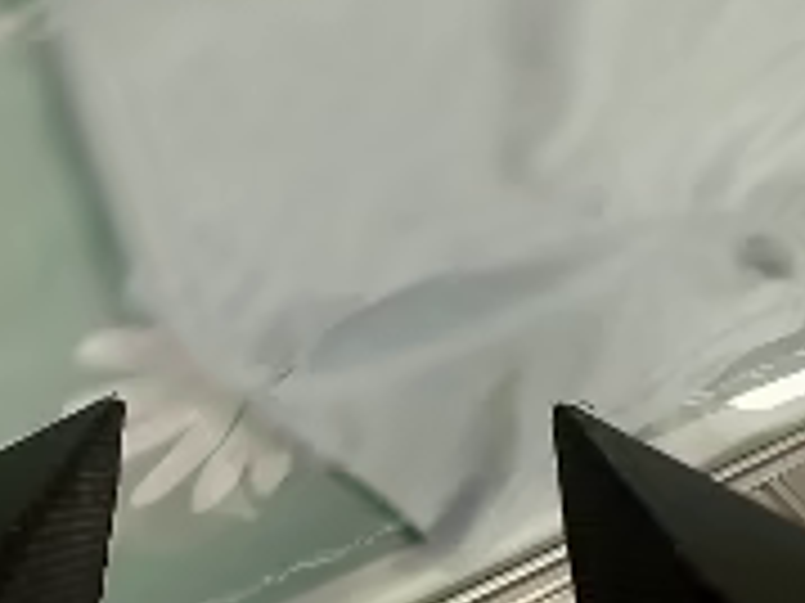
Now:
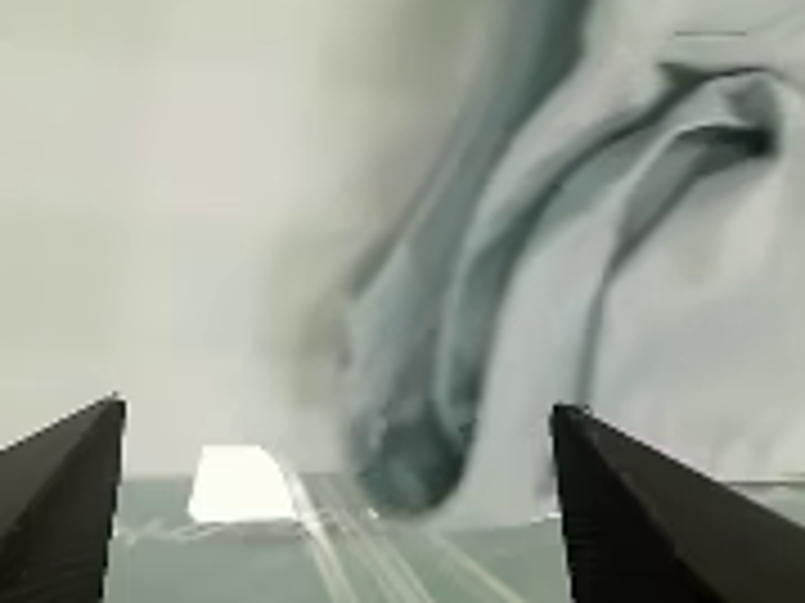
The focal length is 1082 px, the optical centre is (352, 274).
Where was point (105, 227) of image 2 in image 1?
out of view
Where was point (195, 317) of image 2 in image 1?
out of view
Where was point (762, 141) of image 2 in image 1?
out of view
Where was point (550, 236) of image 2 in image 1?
out of view
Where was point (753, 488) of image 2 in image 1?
out of view
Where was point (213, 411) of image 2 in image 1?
out of view
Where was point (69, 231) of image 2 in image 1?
out of view
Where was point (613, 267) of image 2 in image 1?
out of view
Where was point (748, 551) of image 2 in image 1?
on the gripper
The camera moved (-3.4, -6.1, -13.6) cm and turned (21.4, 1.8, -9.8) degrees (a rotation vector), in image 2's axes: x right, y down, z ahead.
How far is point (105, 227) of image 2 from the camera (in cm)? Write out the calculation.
Match in image 1: out of view, so can't triangulate
Depth by eye ~ 26.2 cm
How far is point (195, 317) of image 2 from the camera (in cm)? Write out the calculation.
Match in image 1: out of view, so can't triangulate
Depth by eye ~ 28.4 cm
